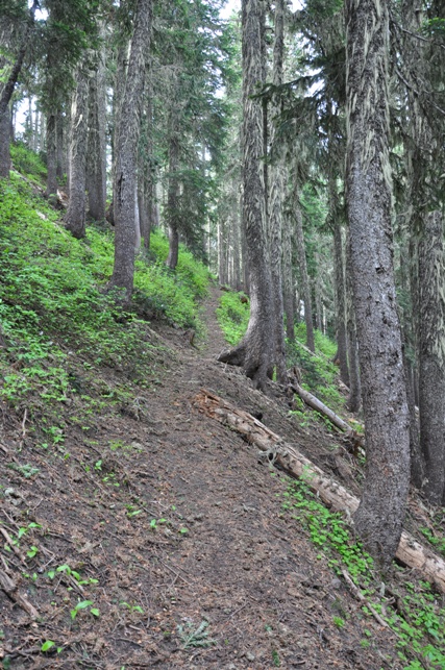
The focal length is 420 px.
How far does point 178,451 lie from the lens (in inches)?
224

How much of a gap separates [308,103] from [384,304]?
11.6ft

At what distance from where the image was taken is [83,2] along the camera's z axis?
29.5ft

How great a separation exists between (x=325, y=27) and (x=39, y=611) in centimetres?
1197

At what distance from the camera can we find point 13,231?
981cm

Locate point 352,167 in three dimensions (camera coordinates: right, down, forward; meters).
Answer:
(1.54, -1.98, 4.98)

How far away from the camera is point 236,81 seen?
19.7 m

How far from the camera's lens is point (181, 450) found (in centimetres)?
574

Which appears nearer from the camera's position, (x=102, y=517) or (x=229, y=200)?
(x=102, y=517)

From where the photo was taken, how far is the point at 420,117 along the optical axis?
25.0 ft

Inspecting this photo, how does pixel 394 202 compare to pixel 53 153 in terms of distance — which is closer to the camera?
pixel 394 202

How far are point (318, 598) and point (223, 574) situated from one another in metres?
0.94

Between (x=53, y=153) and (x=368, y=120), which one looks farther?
(x=53, y=153)

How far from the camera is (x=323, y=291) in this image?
35.5 m

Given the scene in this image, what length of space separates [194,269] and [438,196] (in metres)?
19.4

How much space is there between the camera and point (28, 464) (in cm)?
380

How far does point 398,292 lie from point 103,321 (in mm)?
14856

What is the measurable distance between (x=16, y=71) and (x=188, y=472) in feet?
28.8

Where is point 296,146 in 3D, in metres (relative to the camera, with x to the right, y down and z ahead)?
(1.21, -3.07, 6.89)

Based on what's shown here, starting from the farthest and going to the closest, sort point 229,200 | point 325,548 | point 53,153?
point 229,200
point 53,153
point 325,548

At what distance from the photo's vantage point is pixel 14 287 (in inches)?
278

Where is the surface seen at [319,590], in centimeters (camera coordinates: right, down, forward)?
(93, 245, 405)

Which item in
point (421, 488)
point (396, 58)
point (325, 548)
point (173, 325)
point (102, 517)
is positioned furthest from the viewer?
point (173, 325)
